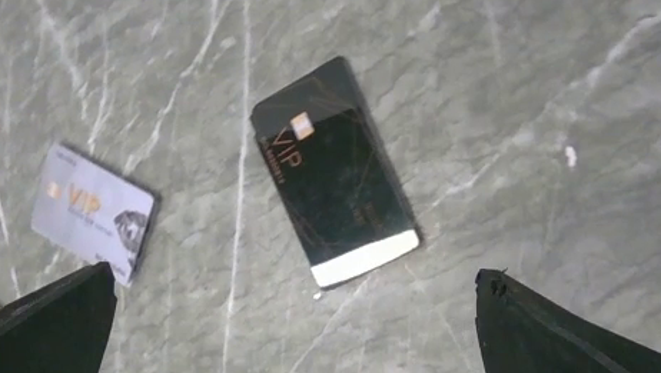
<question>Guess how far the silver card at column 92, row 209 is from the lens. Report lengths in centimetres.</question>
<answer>approximately 36 cm</answer>
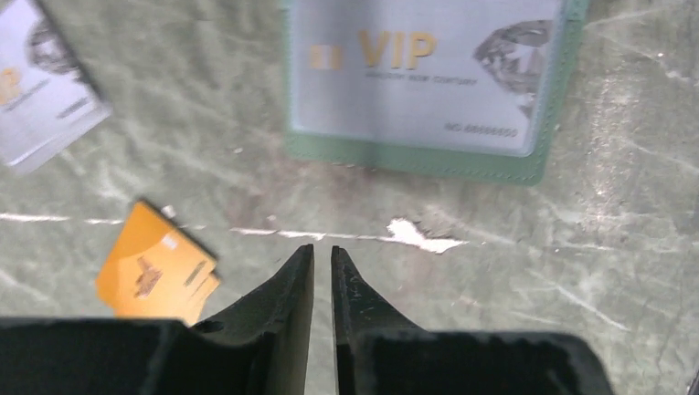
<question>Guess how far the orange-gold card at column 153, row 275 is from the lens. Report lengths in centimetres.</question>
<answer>approximately 23 cm</answer>
